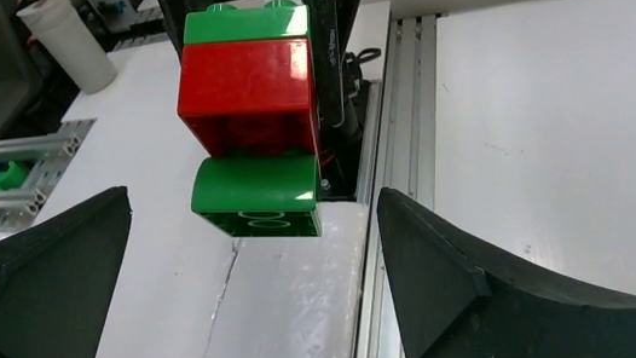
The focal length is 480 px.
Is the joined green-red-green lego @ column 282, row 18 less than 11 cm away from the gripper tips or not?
Yes

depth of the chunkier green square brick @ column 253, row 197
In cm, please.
Around 12.1 cm

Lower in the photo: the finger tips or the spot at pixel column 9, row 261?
The spot at pixel column 9, row 261

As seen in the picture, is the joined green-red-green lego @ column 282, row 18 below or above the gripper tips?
Above

